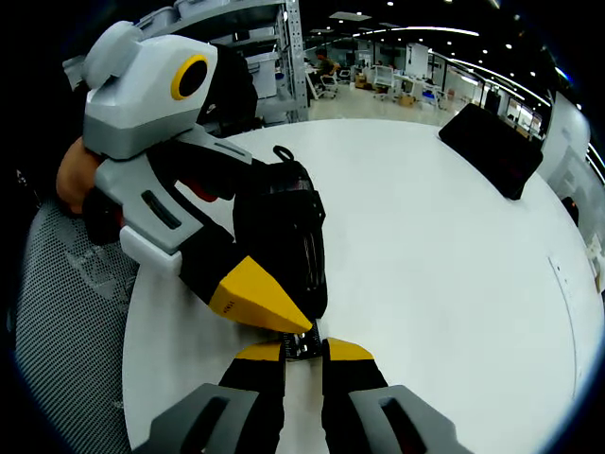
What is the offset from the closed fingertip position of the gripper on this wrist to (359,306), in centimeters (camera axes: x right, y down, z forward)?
(3.8, -1.2, 1.6)

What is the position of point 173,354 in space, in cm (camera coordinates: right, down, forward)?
(-10.8, 9.4, 12.0)

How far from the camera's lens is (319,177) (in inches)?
9.56

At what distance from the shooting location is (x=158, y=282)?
16.4 cm

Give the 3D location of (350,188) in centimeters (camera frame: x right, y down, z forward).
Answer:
(5.4, -6.1, 22.6)

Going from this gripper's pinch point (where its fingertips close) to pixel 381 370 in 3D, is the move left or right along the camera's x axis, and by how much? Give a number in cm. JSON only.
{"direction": "right", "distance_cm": 4.9}

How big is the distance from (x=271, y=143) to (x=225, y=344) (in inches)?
12.90

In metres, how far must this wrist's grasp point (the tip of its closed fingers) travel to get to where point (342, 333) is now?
0.024

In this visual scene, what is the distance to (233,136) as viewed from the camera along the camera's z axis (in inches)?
15.14

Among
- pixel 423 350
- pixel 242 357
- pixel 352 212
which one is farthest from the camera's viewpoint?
pixel 352 212

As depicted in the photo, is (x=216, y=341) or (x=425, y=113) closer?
(x=216, y=341)

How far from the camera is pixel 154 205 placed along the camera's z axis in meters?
0.080

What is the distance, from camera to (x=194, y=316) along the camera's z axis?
143 millimetres

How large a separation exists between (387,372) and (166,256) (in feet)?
0.483

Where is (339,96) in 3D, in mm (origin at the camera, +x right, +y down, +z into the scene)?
(671, -2710, 3039)

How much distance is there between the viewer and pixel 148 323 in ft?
0.445

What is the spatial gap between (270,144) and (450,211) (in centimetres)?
30.7

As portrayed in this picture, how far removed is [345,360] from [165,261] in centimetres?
9.1

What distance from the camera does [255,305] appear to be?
84mm

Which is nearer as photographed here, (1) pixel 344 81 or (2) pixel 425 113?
(2) pixel 425 113

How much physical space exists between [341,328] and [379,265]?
2.49 inches

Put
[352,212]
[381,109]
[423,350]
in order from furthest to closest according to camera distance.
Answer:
[381,109] → [352,212] → [423,350]

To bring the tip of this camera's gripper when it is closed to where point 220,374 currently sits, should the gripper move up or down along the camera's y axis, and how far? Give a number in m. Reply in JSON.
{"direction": "down", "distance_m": 0.036}

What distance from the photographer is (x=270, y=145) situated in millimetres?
327

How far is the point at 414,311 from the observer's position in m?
0.133

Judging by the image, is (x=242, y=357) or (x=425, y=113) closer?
(x=242, y=357)

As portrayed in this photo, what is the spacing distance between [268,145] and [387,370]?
36.1 centimetres
